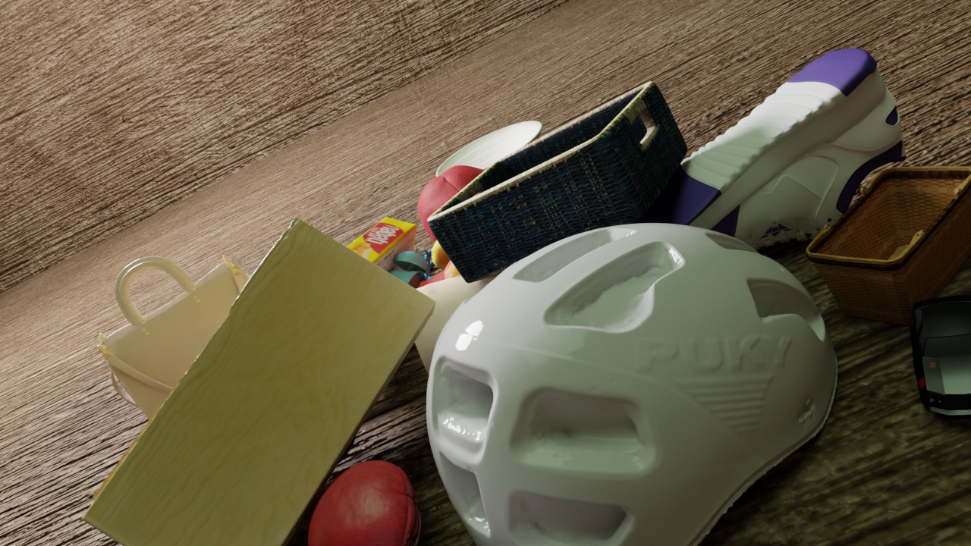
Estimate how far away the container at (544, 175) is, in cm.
59.6
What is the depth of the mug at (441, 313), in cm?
65.6
